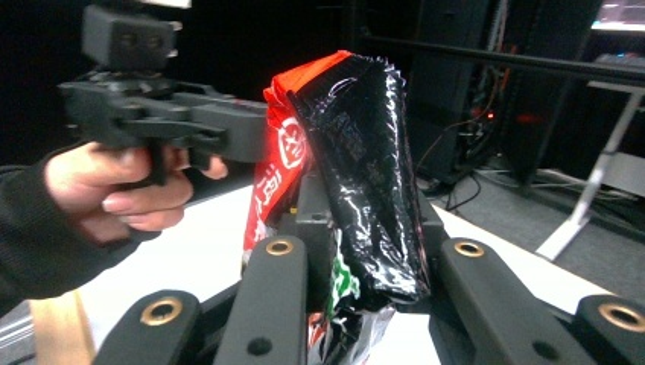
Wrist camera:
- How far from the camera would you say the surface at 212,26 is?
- Around 102.2 centimeters.
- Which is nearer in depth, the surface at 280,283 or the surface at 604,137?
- The surface at 280,283.
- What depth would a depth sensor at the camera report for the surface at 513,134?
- Around 198.5 centimeters.
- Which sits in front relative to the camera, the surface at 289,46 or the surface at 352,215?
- The surface at 352,215.
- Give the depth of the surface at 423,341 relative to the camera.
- Around 36.3 centimeters.
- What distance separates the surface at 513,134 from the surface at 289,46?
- Around 149.1 centimeters.
